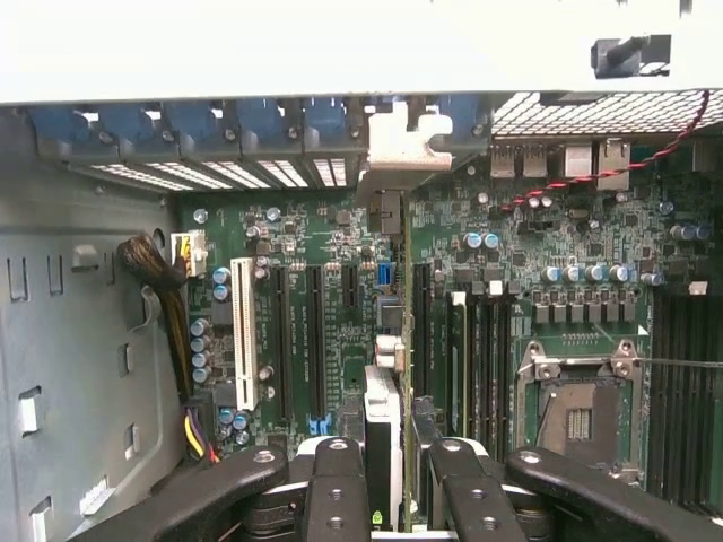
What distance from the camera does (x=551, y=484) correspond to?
9.1cm

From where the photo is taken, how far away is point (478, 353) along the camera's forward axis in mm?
261

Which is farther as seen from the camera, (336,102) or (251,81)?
(336,102)

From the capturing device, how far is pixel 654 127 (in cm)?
21.0

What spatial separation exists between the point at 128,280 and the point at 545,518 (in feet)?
0.631

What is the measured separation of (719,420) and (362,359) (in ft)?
0.730

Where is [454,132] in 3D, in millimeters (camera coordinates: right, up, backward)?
(31, 47, -145)

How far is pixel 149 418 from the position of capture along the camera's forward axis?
22.4 centimetres

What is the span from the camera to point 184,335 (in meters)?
0.251

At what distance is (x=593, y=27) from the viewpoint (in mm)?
105

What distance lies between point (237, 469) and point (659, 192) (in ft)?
0.905

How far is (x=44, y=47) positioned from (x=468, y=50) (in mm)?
99

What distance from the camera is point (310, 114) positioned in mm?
133

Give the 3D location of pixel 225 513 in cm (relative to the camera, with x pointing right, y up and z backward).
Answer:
(-2.7, -4.8, -8.9)

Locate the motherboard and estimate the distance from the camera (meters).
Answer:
(497, 282), 0.242 meters

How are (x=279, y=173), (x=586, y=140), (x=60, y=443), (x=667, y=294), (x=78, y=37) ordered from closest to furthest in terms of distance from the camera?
(x=78, y=37)
(x=60, y=443)
(x=279, y=173)
(x=586, y=140)
(x=667, y=294)

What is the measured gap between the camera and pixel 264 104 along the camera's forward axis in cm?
12.9

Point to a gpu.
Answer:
(384, 395)

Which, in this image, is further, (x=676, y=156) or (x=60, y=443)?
(x=676, y=156)
